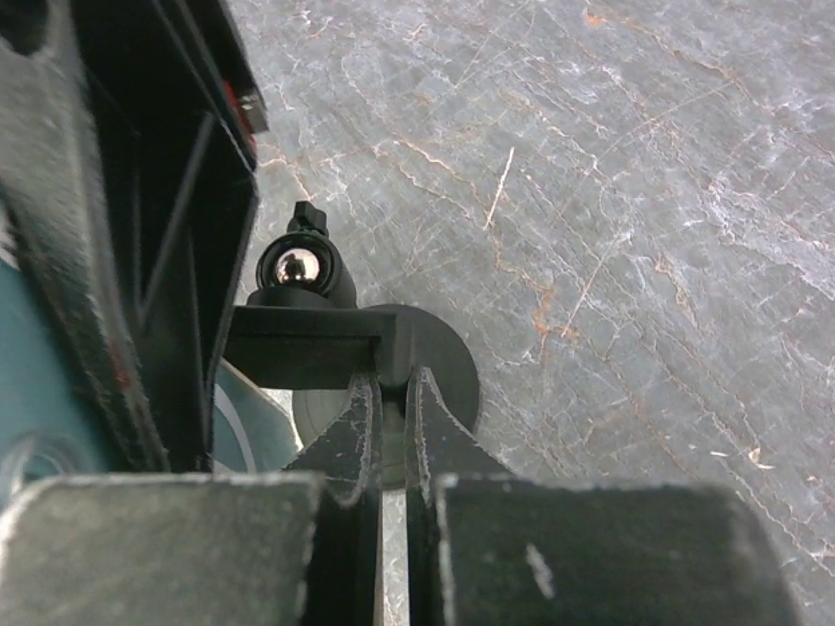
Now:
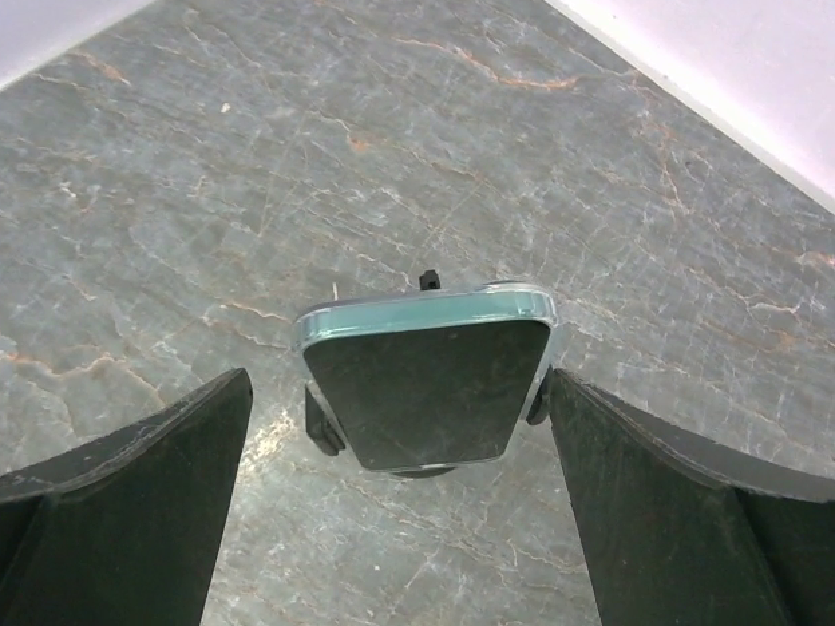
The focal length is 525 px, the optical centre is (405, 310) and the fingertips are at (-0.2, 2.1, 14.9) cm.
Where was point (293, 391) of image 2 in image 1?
[430, 237]
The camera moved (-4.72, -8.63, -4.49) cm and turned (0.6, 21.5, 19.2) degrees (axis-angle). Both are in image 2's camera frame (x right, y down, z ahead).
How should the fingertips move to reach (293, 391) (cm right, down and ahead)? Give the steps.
Same point in image 1: (430, 237)
Lens distortion: small
With the camera's turn undone = (430, 237) rotated by (-0.6, -21.5, -19.2) degrees = (204, 268)
Parallax in y = 268 − 391 = -123 px
Pixels from centre = 268 − 310 = -42 px
Depth = (focal length × move down − pixels from centre × move ahead) ÷ parallax = (525 × (-8.63) − (-42) × (-4.49)) ÷ (-123) = (-4530.75 − 188.58) ÷ (-123) = -4719.33 ÷ (-123) = 38.4 cm
Right of the camera = (x − centre x) × depth ÷ focal length = (293 − 405) × 38.4 ÷ 525 = -8.2 cm
Down from the camera = (y − centre y) × depth ÷ focal length = (391 − 310) × 38.4 ÷ 525 = 5.9 cm
Offset = (right, down, depth) − fingertips = (-8.2, 5.9, 38.4) − (-0.2, 2.1, 14.9) = (-8.0, 3.8, 23.5) cm
Between the fingers? no
